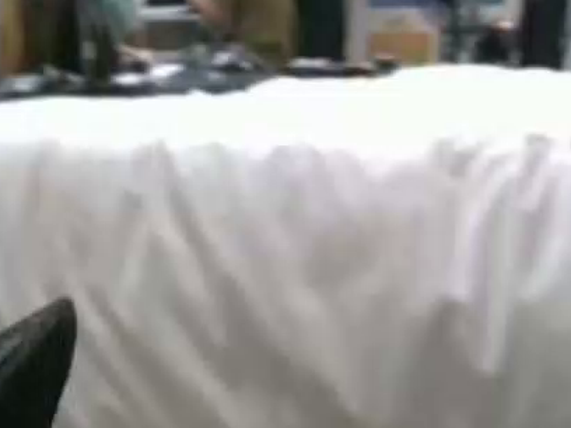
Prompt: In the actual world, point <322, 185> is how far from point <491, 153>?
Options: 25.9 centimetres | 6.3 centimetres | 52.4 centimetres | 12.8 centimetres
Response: 12.8 centimetres

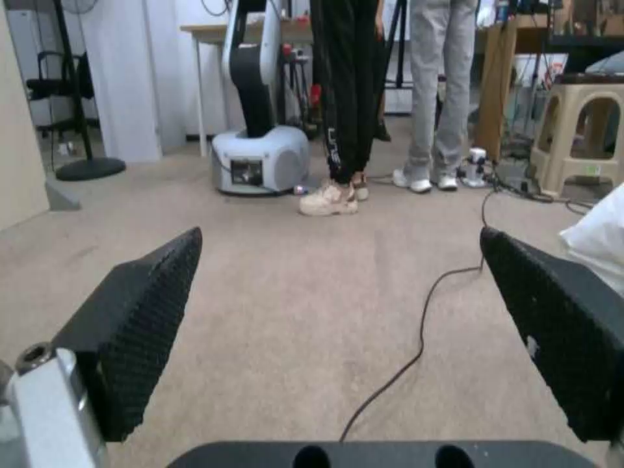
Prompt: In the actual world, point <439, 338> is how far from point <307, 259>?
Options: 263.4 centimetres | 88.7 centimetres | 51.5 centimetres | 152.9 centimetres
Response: 51.5 centimetres

